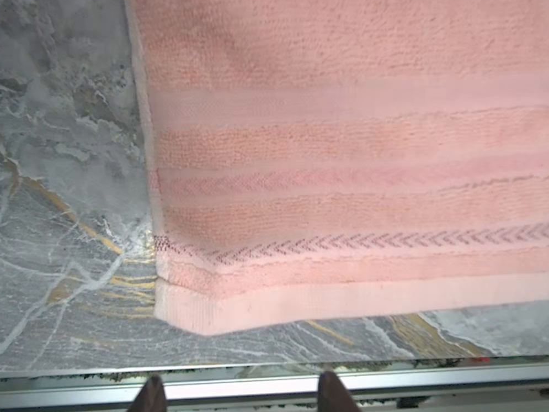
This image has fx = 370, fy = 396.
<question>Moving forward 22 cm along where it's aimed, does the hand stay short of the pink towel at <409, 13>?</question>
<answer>No</answer>
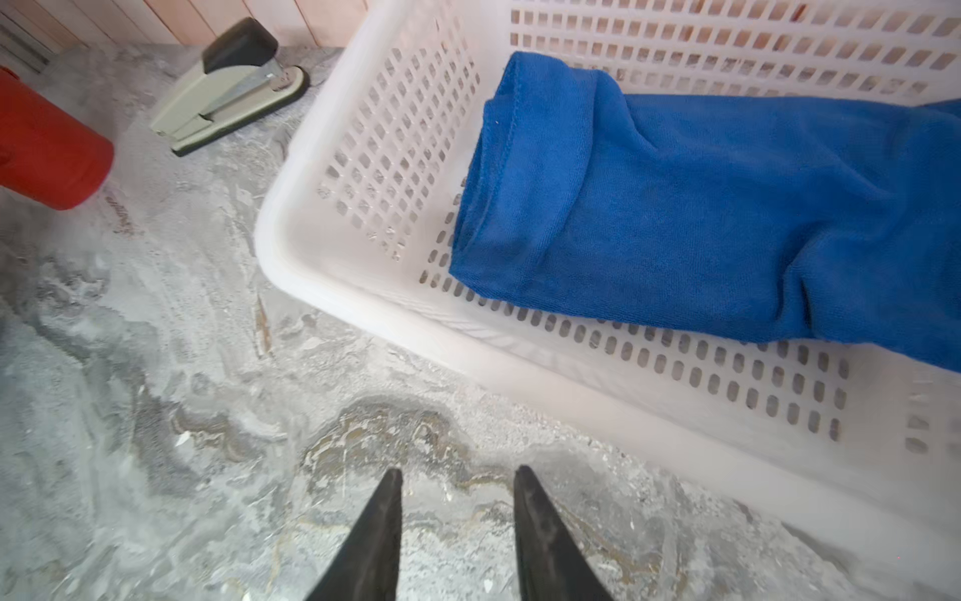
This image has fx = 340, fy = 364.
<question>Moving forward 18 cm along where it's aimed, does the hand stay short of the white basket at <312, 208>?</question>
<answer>No</answer>
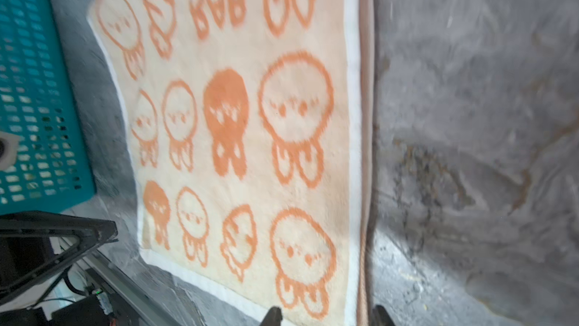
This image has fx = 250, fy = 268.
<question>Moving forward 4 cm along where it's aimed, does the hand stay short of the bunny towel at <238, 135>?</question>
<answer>Yes</answer>
